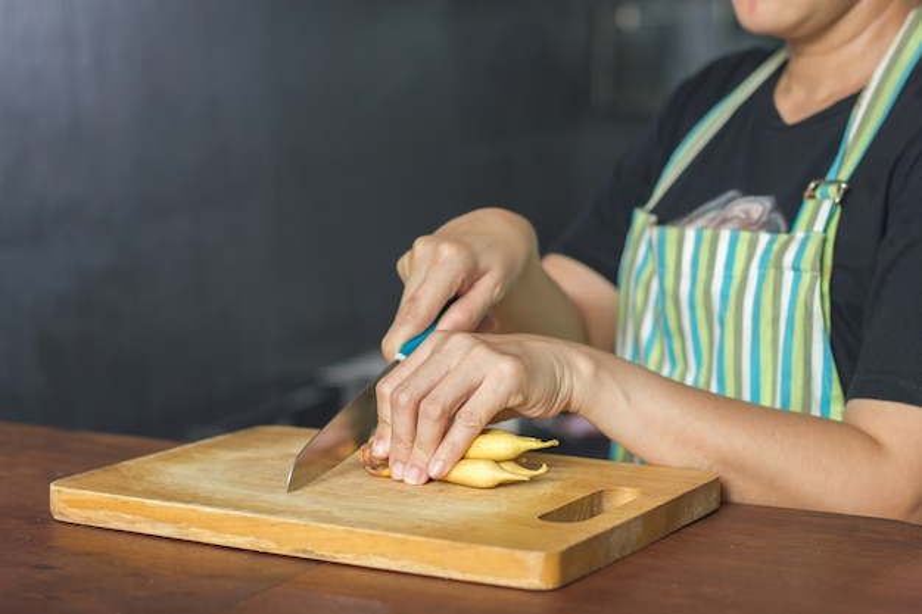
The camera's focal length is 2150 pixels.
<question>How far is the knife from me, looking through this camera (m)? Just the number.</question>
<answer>1.49</answer>
